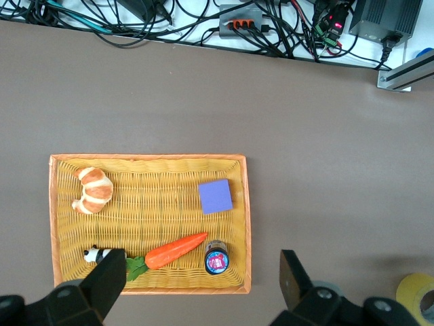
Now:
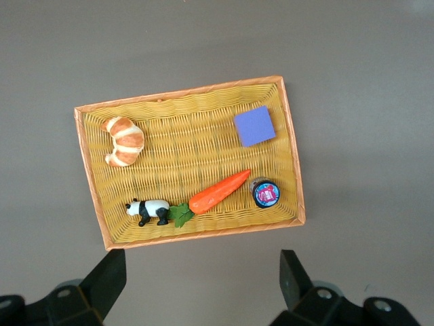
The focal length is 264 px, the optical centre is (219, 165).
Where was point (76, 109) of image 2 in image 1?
[52, 156]
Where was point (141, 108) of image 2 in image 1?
[114, 163]
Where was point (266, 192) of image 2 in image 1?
[217, 260]
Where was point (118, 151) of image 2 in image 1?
[85, 200]
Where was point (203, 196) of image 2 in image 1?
[159, 253]
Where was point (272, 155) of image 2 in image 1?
[230, 222]
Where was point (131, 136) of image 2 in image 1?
[100, 188]
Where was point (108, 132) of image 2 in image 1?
[79, 180]
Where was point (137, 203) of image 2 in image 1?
[95, 250]
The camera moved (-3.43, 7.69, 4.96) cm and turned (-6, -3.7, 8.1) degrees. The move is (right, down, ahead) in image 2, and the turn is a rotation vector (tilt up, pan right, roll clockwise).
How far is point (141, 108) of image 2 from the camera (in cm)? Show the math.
Same point in image 1: (114, 163)
Lens distortion: small
With the camera's turn undone = (114, 163) rotated by (6, 3.7, -8.1) degrees = (132, 149)
Parallax in y = 149 − 108 = 41 px
Pixels from centre = 149 − 165 = -16 px
Depth = (focal length × move down − pixels from centre × move ahead) / parallax = (264 × 7.69 − (-16) × 4.96) / 41 = (2030.16 − (-79.36)) / 41 = 2109.52 / 41 = 51.5 cm
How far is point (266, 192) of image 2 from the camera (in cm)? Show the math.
Same point in image 1: (217, 260)
Lens distortion: small
With the camera's turn undone = (217, 260) rotated by (6, 3.7, -8.1) degrees = (245, 228)
Parallax in y = 228 − 192 = 36 px
Pixels from centre = 228 − 165 = 63 px
Depth = (focal length × move down − pixels from centre × move ahead) / parallax = (264 × 7.69 − 63 × 4.96) / 36 = (2030.16 − 312.48) / 36 = 1717.68 / 36 = 47.7 cm
